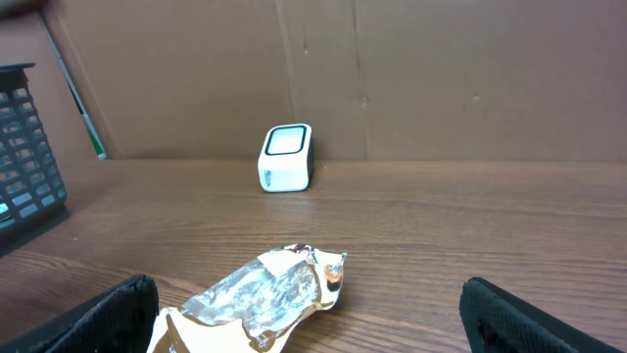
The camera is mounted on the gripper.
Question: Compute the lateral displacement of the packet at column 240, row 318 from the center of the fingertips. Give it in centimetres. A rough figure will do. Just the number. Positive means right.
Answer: -6

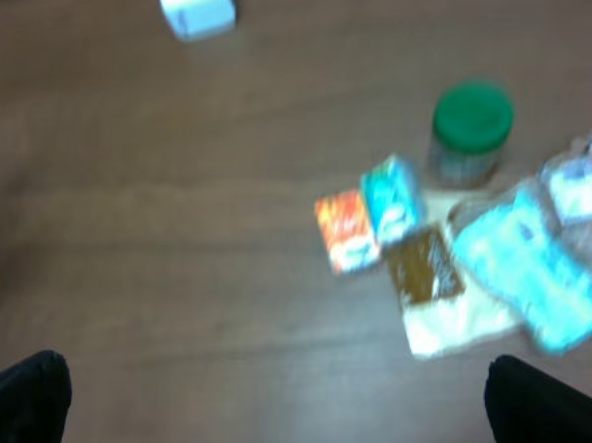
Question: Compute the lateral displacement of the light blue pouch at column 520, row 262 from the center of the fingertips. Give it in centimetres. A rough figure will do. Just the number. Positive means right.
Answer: 20

